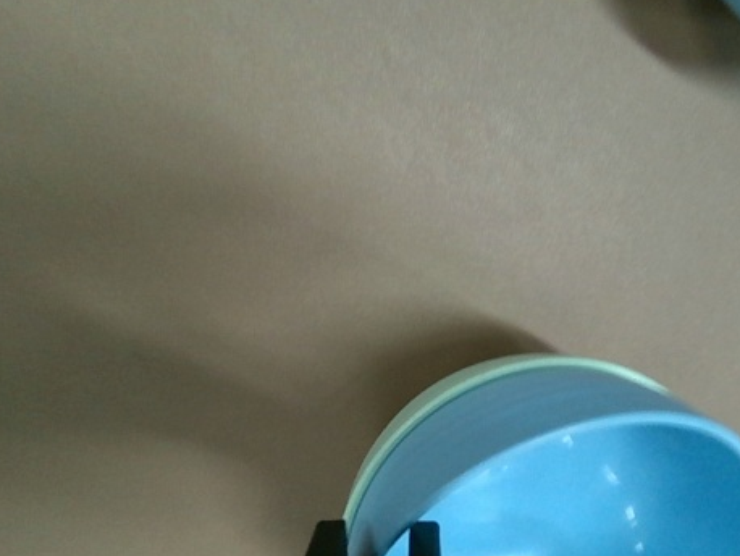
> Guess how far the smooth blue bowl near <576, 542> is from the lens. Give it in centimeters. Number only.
23.0
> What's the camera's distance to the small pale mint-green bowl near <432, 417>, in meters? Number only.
0.182
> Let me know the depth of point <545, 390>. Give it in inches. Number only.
6.8
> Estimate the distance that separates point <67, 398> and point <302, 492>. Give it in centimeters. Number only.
9.1
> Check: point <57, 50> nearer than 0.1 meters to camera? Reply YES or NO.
NO
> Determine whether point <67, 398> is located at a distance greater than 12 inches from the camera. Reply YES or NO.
NO
